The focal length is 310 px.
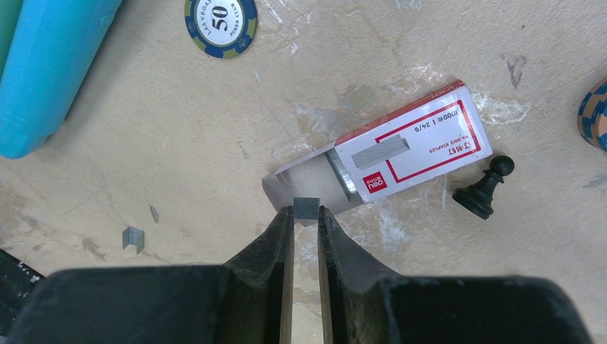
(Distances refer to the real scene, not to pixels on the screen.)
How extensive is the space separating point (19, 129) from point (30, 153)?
0.094 feet

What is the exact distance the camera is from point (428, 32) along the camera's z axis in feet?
0.480

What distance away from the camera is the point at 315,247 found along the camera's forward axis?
207 mm

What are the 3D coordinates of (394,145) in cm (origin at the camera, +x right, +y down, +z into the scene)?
(4.2, -1.5, 15.5)

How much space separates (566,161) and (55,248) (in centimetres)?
37.0

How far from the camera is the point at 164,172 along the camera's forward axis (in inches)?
8.21

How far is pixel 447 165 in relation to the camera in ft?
0.505

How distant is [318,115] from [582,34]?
12.4cm

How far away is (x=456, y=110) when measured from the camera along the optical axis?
14.3 centimetres

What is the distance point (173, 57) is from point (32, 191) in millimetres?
174

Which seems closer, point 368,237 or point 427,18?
point 427,18

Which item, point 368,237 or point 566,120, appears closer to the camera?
point 566,120

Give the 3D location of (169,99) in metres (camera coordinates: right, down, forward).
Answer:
(-0.085, -0.047, 0.187)

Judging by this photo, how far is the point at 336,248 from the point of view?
0.316 feet

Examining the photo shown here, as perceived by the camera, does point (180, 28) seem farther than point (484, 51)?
Yes

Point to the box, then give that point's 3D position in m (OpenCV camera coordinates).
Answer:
[411,150], at (0.051, -0.013, 0.155)

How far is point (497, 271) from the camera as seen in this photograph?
0.615ft

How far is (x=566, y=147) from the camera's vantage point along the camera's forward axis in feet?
0.502

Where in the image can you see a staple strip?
(306, 206)
